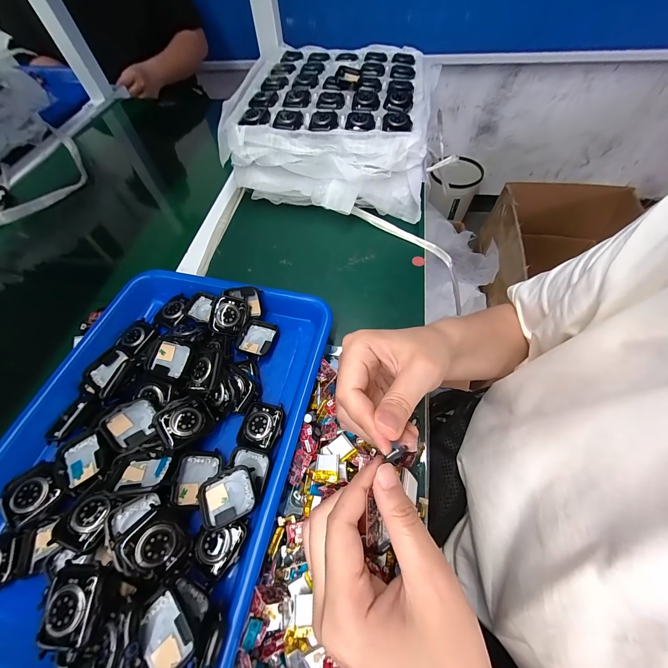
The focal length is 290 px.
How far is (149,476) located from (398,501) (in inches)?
7.76

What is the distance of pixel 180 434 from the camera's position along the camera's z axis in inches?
9.42

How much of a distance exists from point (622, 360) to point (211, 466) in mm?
310

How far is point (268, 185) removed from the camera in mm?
413

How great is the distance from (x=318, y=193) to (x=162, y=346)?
0.288 m

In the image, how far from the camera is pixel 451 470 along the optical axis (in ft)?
1.096

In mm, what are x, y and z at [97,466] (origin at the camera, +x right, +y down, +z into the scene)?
(-192, 107, 235)

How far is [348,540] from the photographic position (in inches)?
5.52

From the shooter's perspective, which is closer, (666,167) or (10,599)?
(10,599)

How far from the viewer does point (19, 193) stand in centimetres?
51.4

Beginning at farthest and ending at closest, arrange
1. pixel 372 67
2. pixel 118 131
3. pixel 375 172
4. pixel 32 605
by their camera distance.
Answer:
pixel 118 131 → pixel 372 67 → pixel 375 172 → pixel 32 605

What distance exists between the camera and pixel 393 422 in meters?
0.164

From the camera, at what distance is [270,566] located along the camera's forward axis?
21.7 centimetres

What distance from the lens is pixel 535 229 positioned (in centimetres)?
86.8

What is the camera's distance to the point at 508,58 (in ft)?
2.387

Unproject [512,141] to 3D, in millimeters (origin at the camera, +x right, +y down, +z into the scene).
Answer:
(609, -657, 991)

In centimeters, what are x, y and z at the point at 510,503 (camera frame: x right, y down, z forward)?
(14.4, 13.8, 23.6)

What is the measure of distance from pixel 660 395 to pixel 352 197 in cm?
36.8

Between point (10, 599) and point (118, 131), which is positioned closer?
point (10, 599)

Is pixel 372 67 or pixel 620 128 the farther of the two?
pixel 620 128

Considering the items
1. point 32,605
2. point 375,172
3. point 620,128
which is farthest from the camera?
point 620,128

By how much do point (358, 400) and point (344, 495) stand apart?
5.2cm

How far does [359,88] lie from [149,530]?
1.799ft
